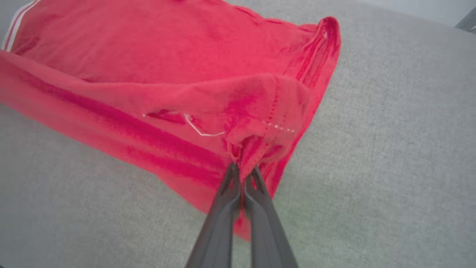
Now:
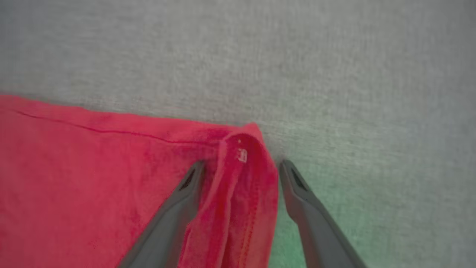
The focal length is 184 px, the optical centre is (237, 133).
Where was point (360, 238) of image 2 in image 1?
[386, 156]
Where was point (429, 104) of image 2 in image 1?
[430, 97]
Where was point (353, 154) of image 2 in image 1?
[383, 112]
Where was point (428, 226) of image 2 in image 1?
[430, 160]
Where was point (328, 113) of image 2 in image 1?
[369, 90]
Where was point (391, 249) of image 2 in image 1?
[406, 167]
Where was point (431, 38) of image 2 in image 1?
[432, 65]
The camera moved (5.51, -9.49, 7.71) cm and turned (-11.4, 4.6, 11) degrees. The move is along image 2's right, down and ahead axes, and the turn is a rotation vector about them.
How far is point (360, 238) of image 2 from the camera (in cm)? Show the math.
Same point in image 1: (386, 156)
Lens distortion: small
With the camera's turn undone = (386, 156) rotated by (11.4, -4.6, -11) degrees = (362, 93)
Parallax in y = 93 - 238 = -145 px
Pixels from centre = 93 - 133 = -40 px
Depth = (focal length × move down - pixels from centre × move ahead) / parallax = (184 × (-9.49) - (-40) × 7.71) / (-145) = (-1746.16 - (-308.4)) / (-145) = -1437.76 / (-145) = 9.9 cm
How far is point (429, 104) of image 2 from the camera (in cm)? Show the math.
Same point in image 1: (430, 97)
Lens distortion: too large to triangulate
Estimated depth ≈ 10.9 cm
